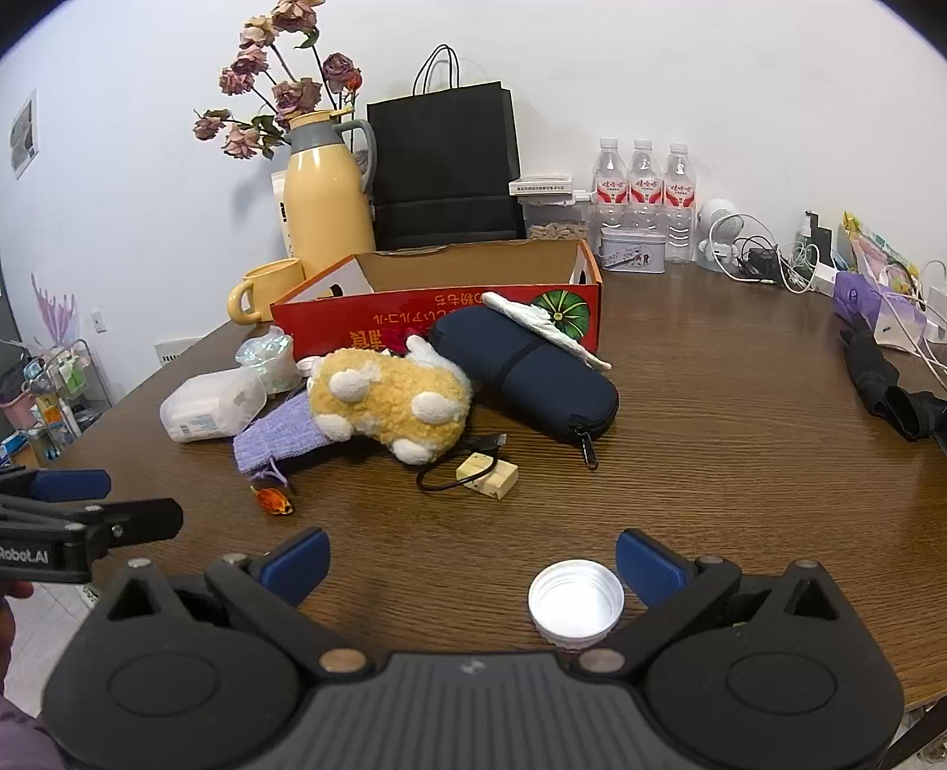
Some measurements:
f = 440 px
In the picture, would the purple knitted pouch be moved right or left to get to the dark blue zip case at pixel (526, 374)?
=> Right.
Image-space vertical direction of the dark blue zip case at pixel (526, 374) relative to the orange dried petal: up or down?
=> Up.
right or left: where does the orange dried petal have to go to get to the small wooden block at pixel (488, 473)?
=> Right.
Imagine the robot picked up the yellow plush toy and placed it at the open red cardboard box at pixel (414, 308). Would it have moved the object closer to the camera or farther from the camera?
=> Farther.
In the picture, does the path from the open red cardboard box at pixel (414, 308) to the purple knitted pouch go down or up?
=> Down.
Does sliding the small wooden block at pixel (488, 473) across to the open red cardboard box at pixel (414, 308) bring it closer to the camera or take it farther from the camera?
=> Farther.
